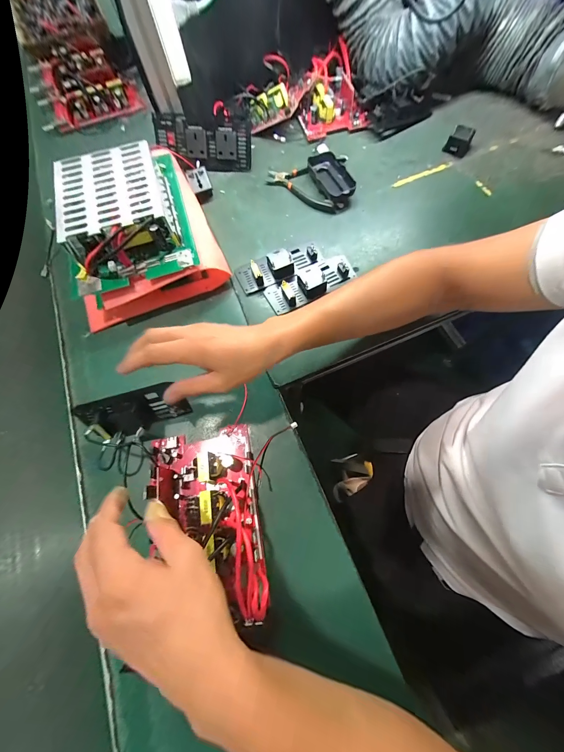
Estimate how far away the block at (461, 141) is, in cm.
49.2
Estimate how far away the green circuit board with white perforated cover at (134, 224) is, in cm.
39.3
